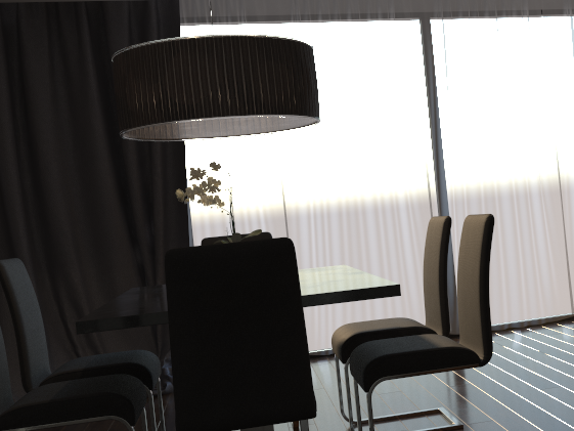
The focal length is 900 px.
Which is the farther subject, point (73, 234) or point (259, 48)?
point (73, 234)

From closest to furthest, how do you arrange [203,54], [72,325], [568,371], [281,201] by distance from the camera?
[203,54] → [568,371] → [72,325] → [281,201]

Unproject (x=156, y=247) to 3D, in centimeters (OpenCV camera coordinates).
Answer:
(-85, 21, 625)

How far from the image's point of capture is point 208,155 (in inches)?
257

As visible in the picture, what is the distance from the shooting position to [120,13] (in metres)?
6.20

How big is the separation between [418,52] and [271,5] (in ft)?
3.72

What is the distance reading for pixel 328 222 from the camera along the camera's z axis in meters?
6.66

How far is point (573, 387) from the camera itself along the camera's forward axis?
4.52 meters

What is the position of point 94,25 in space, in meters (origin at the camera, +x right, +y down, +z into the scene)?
(-1.24, -1.26, 6.28)

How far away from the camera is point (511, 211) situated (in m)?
6.81

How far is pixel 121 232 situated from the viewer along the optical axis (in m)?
6.25

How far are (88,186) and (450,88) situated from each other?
2698 mm

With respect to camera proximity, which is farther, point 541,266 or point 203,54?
point 541,266

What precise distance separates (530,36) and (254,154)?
7.69 feet

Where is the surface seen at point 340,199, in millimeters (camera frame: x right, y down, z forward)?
(388, -119, 6597)

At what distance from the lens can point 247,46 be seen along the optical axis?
11.3 ft

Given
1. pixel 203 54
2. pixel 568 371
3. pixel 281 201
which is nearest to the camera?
pixel 203 54

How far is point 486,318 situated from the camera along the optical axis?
10.9 ft

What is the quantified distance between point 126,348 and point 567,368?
2916 mm

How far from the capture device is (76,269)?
615cm

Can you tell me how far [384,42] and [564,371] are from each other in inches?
114

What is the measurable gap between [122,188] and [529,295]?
10.2 ft

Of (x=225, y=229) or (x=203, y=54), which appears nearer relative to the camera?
(x=203, y=54)
